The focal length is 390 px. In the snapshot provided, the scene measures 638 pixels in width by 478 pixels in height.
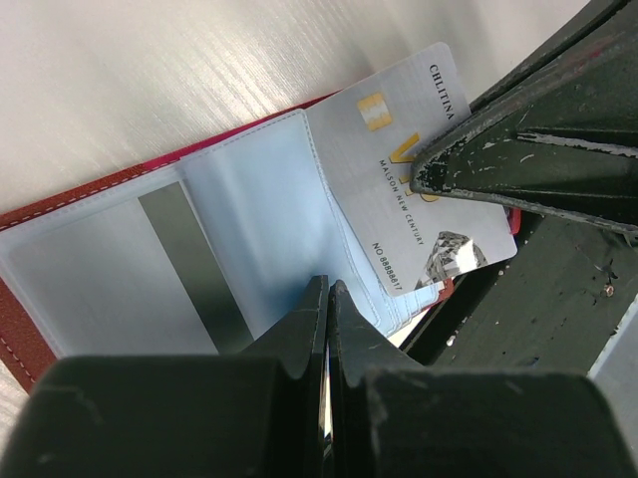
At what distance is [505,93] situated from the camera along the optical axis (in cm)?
11.5

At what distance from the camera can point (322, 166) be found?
138 mm

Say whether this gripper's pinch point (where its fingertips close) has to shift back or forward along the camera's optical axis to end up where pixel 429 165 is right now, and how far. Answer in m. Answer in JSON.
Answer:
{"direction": "back", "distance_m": 0.020}

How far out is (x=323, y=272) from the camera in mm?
146

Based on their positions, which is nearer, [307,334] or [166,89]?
[307,334]

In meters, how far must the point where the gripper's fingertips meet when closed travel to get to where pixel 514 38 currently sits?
0.151

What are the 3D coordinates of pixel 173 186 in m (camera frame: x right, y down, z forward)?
(-0.047, -0.017, 0.122)

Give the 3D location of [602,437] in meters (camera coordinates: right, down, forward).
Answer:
(0.021, 0.015, 0.030)

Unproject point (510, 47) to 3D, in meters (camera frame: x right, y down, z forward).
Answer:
(0.089, -0.092, 0.185)

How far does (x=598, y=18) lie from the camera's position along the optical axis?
4.13 inches

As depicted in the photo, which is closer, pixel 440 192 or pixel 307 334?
pixel 307 334

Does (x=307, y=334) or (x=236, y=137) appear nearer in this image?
(x=307, y=334)

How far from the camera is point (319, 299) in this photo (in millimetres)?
118

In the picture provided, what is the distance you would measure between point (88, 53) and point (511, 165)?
0.131 m

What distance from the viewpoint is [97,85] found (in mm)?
113

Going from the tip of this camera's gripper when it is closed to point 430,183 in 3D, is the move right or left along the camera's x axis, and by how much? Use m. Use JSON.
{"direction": "right", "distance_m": 0.035}

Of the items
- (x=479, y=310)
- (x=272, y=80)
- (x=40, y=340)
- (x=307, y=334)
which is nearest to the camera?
(x=307, y=334)

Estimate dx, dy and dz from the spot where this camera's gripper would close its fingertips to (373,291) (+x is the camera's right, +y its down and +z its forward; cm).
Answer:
(1.9, 0.2, 0.9)

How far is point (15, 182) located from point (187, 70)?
0.195 feet

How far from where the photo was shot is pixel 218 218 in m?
0.128

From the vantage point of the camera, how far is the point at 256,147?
0.130 metres

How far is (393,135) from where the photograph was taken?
132 mm

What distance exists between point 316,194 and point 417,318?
8.6 centimetres

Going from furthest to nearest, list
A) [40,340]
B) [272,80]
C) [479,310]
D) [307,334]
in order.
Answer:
[479,310] → [272,80] → [40,340] → [307,334]

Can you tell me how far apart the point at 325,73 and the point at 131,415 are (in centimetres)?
13.7

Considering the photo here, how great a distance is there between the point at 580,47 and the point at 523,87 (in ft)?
0.051

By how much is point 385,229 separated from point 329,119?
1.79 inches
